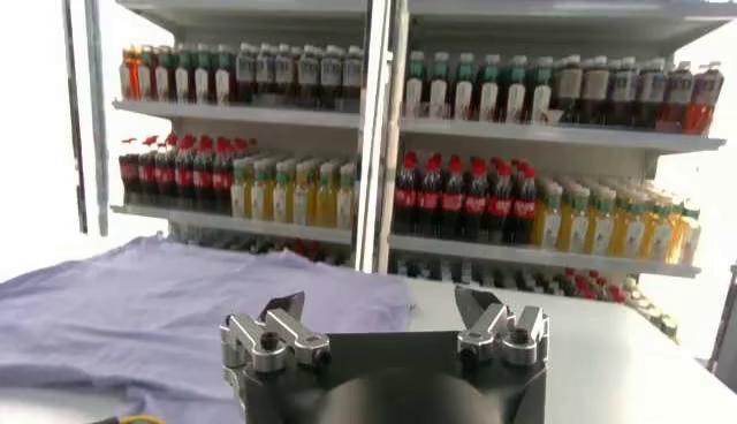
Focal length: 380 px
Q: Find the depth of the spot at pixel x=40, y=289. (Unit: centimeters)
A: Around 40.8 centimetres.
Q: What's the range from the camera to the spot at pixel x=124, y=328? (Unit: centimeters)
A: Looks like 34.5 centimetres.
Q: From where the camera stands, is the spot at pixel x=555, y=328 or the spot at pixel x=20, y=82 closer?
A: It looks like the spot at pixel x=555, y=328 is nearer.
